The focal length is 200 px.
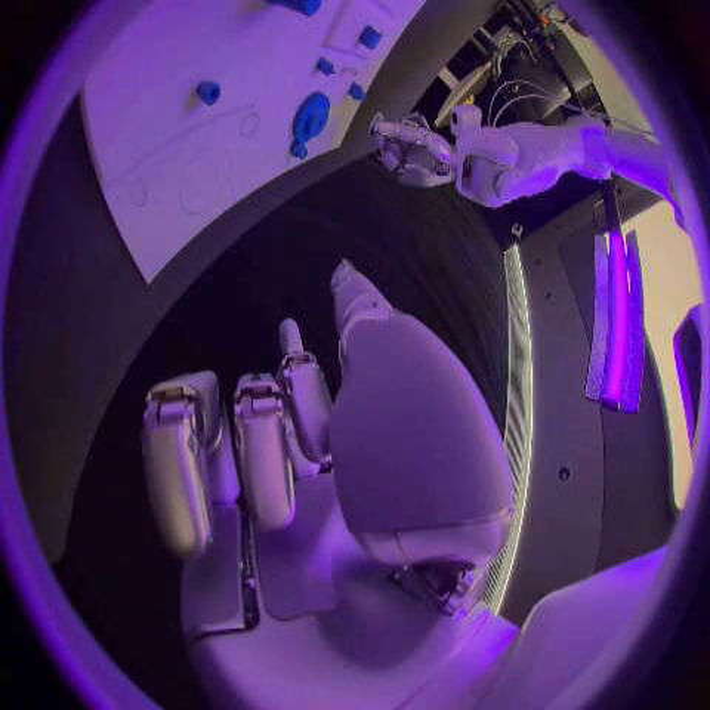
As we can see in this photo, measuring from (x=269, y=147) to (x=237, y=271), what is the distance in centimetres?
16.3

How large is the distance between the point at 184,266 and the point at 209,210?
0.232 ft

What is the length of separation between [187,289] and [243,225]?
12.0cm

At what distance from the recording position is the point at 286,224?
348 millimetres

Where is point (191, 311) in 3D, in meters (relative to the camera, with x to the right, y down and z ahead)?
(-0.228, -0.050, 0.231)

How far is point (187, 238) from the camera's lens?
163mm

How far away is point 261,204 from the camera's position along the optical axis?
279mm

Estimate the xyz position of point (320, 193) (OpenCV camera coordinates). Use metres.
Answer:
(-0.071, -0.307, 0.412)

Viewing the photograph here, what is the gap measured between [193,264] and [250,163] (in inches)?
5.07

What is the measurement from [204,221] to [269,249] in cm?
15.6

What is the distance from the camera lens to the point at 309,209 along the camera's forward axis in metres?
0.390

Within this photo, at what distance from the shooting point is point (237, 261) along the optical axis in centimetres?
28.1

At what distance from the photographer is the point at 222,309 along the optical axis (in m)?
0.269

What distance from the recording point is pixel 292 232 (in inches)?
14.16

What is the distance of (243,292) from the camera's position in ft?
0.962

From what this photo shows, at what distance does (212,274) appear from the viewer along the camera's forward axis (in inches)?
9.86

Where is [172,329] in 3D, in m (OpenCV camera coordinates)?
(-0.247, -0.028, 0.210)
